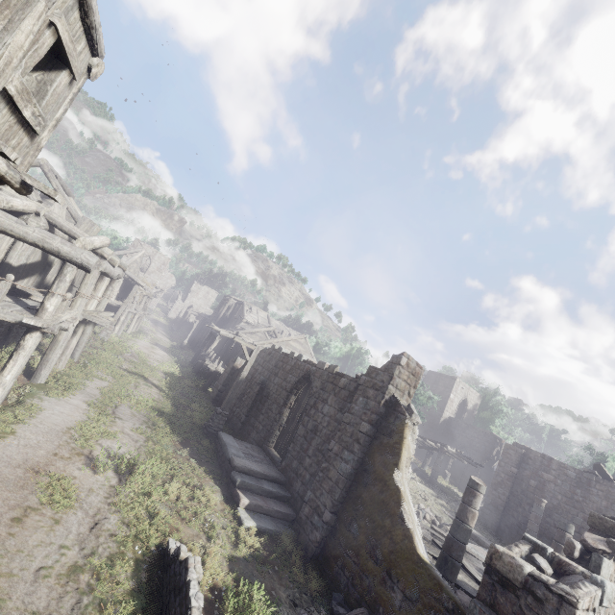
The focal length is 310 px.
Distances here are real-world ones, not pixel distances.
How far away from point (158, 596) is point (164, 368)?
19.0 m

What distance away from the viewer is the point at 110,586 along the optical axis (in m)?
5.30

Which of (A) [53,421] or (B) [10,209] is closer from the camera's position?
(A) [53,421]

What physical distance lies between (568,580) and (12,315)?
1434 centimetres

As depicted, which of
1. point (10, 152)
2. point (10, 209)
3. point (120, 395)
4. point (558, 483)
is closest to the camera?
point (10, 152)

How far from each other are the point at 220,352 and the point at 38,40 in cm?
3332

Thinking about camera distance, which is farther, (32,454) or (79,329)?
(79,329)

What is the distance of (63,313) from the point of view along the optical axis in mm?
10273

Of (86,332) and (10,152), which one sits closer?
(10,152)

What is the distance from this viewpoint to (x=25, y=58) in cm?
438

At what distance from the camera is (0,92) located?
169 inches

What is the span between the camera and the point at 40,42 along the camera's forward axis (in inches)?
175

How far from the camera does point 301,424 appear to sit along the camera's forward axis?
13.3 meters

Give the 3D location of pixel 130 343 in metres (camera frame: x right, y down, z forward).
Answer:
(-15.79, 3.21, 27.39)

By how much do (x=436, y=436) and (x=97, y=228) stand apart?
37302mm

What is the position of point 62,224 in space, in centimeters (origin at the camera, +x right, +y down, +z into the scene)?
(-898, -305, 1129)

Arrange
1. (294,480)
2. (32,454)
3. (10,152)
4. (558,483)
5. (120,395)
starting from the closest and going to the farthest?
(10,152) < (32,454) < (294,480) < (120,395) < (558,483)

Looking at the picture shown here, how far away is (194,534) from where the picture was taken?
25.6ft

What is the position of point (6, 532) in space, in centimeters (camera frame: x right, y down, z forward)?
(-513, 384, 524)

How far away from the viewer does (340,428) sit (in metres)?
10.9

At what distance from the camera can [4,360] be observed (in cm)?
1069

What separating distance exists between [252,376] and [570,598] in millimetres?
16508

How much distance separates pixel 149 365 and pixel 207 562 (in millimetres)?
17716
